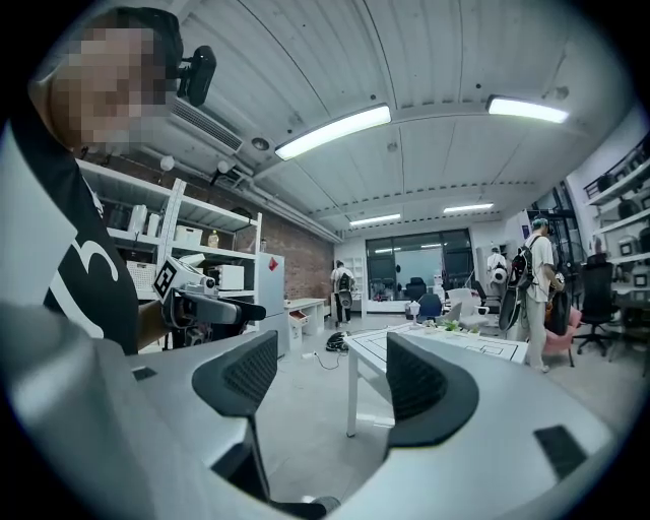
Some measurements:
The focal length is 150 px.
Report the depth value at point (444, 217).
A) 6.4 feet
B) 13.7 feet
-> B
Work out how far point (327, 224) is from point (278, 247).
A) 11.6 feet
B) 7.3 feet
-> B
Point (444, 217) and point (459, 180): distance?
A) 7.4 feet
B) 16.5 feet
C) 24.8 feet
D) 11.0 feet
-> A
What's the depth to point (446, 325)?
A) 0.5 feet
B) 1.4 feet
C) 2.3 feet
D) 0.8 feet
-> C
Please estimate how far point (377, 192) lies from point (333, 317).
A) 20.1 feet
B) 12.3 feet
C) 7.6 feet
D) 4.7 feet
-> B
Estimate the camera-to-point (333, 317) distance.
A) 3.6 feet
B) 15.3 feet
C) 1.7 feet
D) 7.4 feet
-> B
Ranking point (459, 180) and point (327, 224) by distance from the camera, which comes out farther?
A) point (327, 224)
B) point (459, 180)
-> A
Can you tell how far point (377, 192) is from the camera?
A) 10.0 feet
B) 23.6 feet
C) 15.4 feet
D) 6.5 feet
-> A
